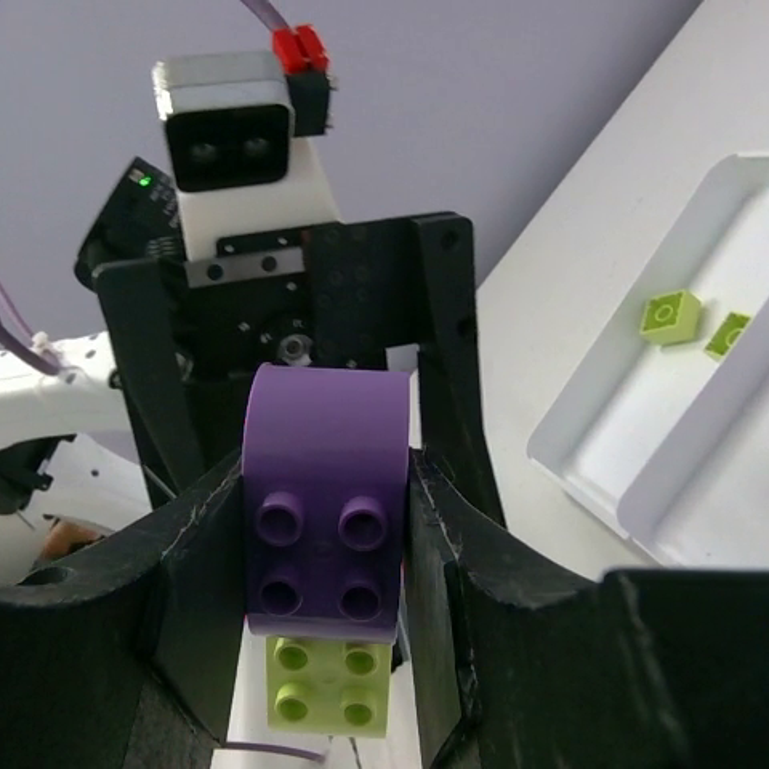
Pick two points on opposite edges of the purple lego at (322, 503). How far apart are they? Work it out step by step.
True size ≈ 5.6 cm
Endpoints: (316, 637), (330, 369)
Size in pixels = √((330 - 316)² + (637 - 369)²) = 268 px
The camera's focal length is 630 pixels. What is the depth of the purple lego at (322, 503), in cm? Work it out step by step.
Depth = focal length × true size / size in pixels = 630 × 5.6 / 268 = 13.2 cm
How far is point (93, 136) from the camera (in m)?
0.690
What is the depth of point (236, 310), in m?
0.237
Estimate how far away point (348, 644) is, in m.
0.145
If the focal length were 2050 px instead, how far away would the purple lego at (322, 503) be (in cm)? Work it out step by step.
Depth = focal length × true size / size in pixels = 2050 × 5.6 / 268 = 42.8 cm
